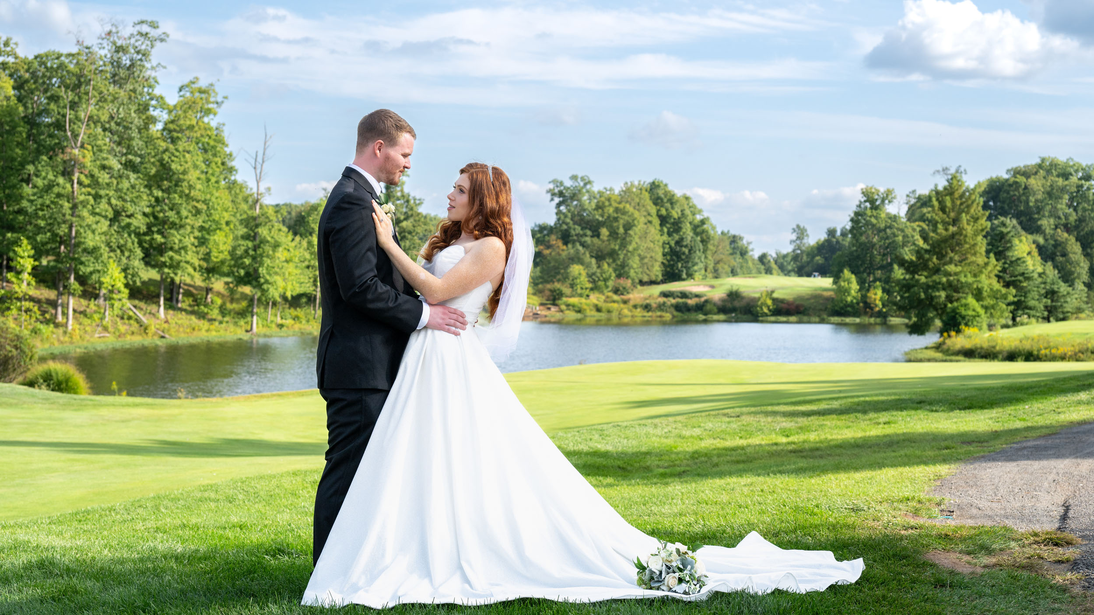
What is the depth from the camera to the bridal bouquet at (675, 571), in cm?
383.8
